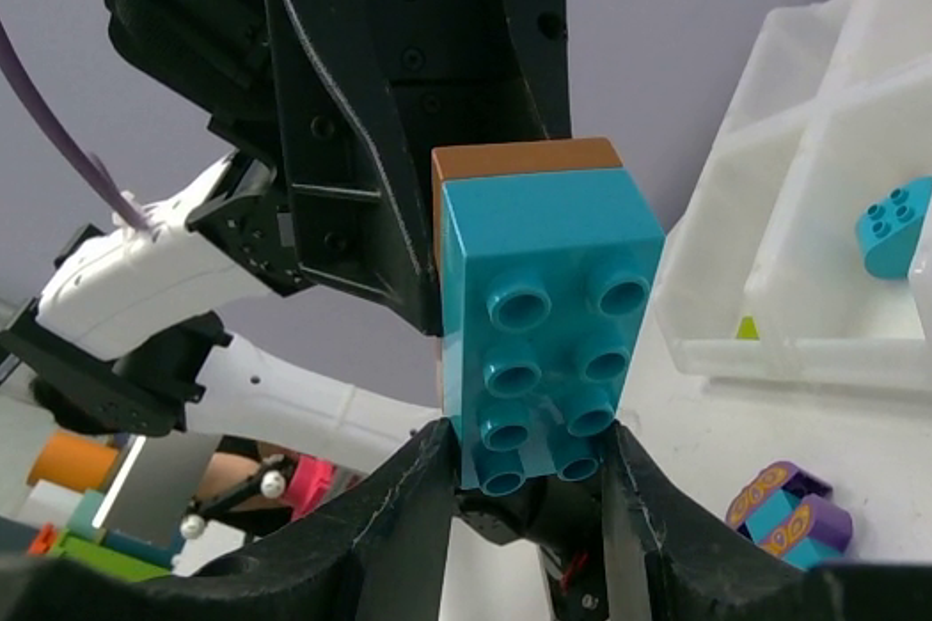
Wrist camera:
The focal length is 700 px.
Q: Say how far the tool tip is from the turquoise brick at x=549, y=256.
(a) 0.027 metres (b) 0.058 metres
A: (b)
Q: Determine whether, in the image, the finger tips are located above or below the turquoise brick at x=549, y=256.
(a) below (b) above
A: (a)
